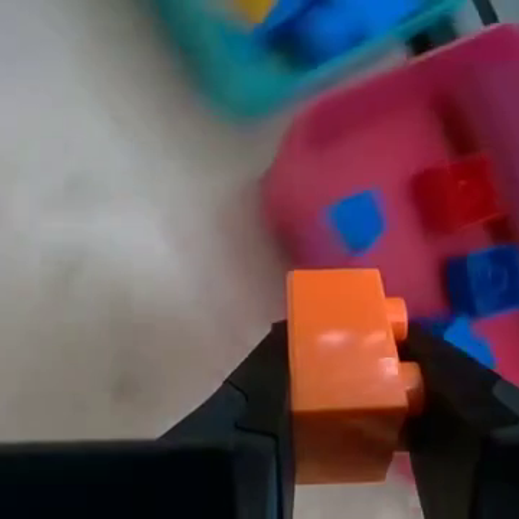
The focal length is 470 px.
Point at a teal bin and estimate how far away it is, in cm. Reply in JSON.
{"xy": [238, 64], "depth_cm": 17.0}
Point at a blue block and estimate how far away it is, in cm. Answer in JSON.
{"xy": [488, 290], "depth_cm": 22.5}
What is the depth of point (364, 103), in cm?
17.9
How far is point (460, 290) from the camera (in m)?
0.230
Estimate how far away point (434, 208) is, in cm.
22.8
